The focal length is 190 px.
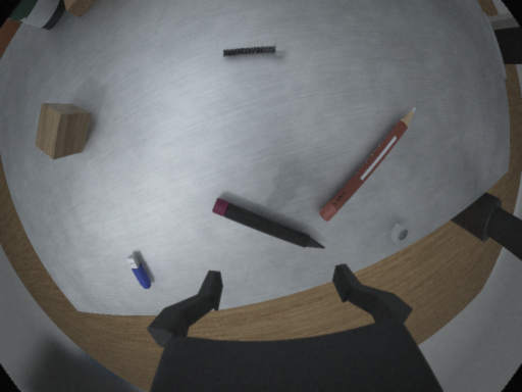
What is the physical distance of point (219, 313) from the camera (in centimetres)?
113.2

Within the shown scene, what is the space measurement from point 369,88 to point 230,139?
115 mm

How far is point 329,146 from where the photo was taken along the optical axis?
0.132 meters

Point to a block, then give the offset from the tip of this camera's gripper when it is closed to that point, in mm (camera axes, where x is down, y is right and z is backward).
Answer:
(63, 129), offset (-95, -159, 17)

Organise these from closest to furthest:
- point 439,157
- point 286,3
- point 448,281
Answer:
point 286,3, point 439,157, point 448,281

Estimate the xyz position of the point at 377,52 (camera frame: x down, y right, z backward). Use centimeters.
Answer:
(-11.7, 9.6, -10.6)

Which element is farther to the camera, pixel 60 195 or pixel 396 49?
pixel 60 195

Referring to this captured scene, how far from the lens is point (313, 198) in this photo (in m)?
0.145

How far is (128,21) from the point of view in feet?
0.278

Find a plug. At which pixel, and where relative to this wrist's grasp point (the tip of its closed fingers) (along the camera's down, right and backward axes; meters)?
[139,272], offset (0.027, -0.127, -0.048)

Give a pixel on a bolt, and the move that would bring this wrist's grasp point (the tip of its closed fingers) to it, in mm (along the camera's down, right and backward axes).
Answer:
[259,50], offset (-141, -11, 0)

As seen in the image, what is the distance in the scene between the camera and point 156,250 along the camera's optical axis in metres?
0.153

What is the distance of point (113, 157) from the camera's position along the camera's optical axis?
123mm

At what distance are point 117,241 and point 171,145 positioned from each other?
0.113 meters

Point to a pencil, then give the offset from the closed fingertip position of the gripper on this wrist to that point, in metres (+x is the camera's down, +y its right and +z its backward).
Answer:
[366,168], offset (-0.066, 0.069, -0.028)

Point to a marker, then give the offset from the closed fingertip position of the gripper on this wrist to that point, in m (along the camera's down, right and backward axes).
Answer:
(263,224), offset (-0.025, -0.008, -0.036)

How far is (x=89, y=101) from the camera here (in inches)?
4.11

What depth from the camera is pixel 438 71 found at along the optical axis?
107 mm

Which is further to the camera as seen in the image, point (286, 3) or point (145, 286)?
point (145, 286)

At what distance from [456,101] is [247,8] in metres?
0.234

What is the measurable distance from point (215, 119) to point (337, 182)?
0.101 meters

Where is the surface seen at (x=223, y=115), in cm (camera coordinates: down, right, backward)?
(-5.4, -2.5, -12.1)
